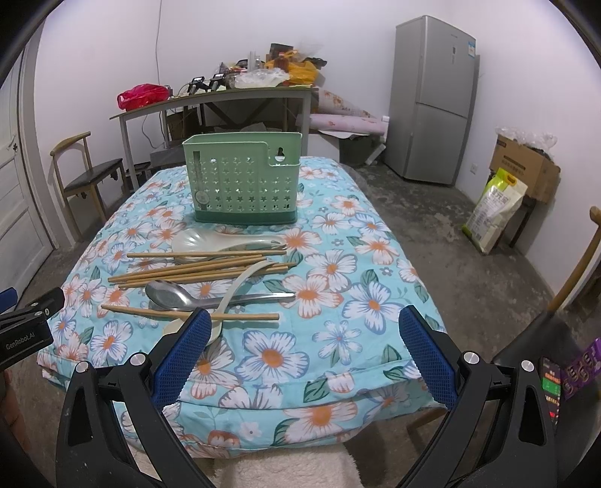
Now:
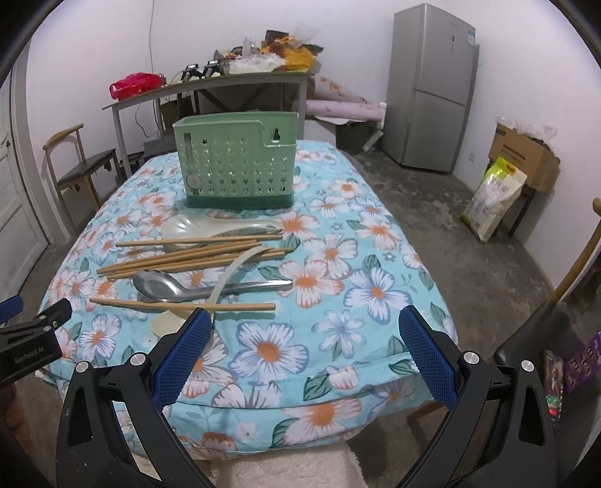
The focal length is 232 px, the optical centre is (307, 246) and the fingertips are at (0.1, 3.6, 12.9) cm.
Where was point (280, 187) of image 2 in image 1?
[284, 204]
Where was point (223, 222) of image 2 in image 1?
[230, 237]
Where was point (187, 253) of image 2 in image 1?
[196, 266]
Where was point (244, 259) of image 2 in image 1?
[250, 273]
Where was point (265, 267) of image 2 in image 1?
[269, 281]
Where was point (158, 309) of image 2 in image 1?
[169, 317]
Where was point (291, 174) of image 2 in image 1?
[294, 192]
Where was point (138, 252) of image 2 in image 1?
[148, 263]
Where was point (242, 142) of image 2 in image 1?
[248, 161]
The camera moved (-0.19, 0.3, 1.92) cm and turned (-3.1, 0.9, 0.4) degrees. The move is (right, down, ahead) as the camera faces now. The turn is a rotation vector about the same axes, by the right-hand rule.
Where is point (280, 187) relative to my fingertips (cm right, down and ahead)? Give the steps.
Match in image 1: (284, 204)
Lens distortion: small
Corrected for the turn = (284, 204) rotated by (3.1, -0.9, -0.4) degrees = (280, 191)
Parallax in y = 191 − 187 = 4 px, too small to triangulate
Estimated depth ≈ 33.6 cm
Right of the camera ≈ -4.0 cm
Down from the camera ≈ -8.9 cm
Offset = (right, down, depth) − fingertips = (-4.0, -8.9, 33.6) − (0.1, 3.6, 12.9) = (-4.1, -12.5, 20.7) cm
Between the fingers? no
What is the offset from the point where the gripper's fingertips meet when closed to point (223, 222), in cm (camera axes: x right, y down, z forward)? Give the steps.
Match in image 1: (230, 237)
Lens distortion: small
Corrected for the turn = (230, 237) rotated by (3.1, -0.9, -0.4) degrees = (226, 225)
Parallax in x = 226 − 223 = 3 px, too small to triangulate
Estimated depth ≈ 29.7 cm
Right of the camera ≈ -11.3 cm
Down from the camera ≈ -3.3 cm
Offset = (right, down, depth) − fingertips = (-11.3, -3.3, 29.7) − (0.1, 3.6, 12.9) = (-11.4, -6.9, 16.8) cm
Between the fingers? no
